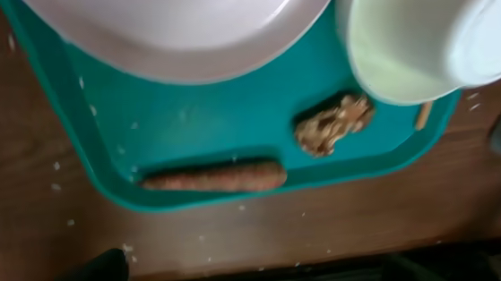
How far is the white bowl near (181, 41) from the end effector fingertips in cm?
14.9 centimeters
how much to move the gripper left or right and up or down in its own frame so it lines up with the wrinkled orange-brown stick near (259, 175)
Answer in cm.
Right by 0.4 centimeters, then down by 4.3 centimeters
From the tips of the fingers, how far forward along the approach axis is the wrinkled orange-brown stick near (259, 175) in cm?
13.9 centimeters
